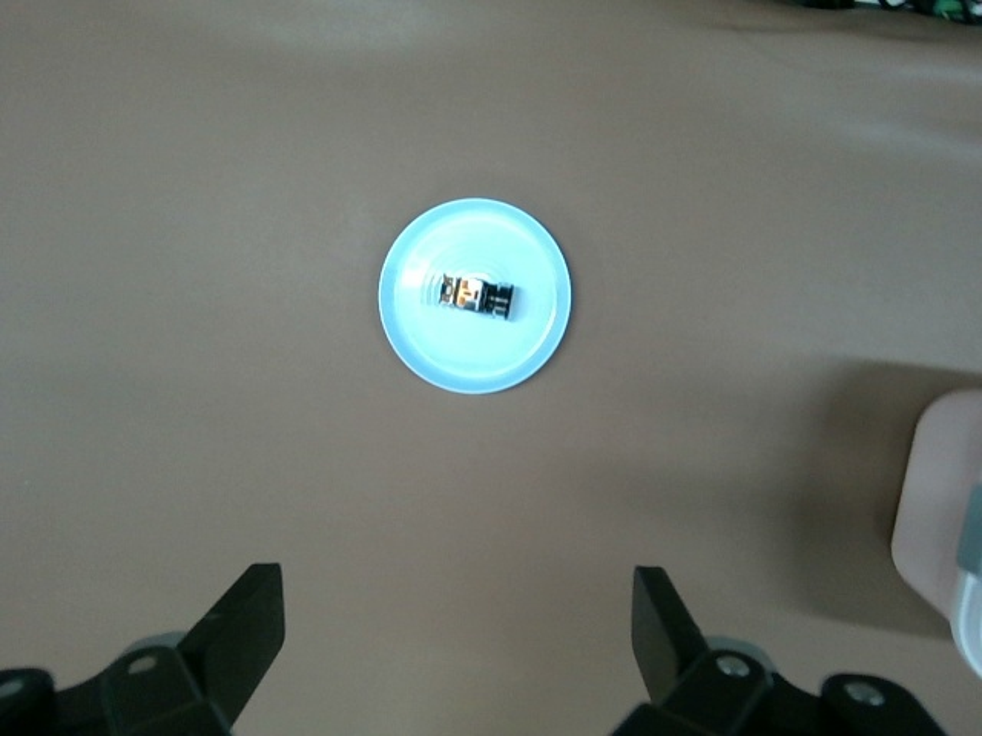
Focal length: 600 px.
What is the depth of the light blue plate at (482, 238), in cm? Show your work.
Actual size ≈ 18.5 cm
Edge pixels: (475, 200), (475, 393)
Size in the image = 393 - 200 = 193 px
Distance = focal length * actual size / size in the image = 600 * 18.5 / 193 = 57.5 cm
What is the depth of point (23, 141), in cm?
61.9
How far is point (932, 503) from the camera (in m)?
0.50
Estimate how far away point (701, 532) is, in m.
0.58
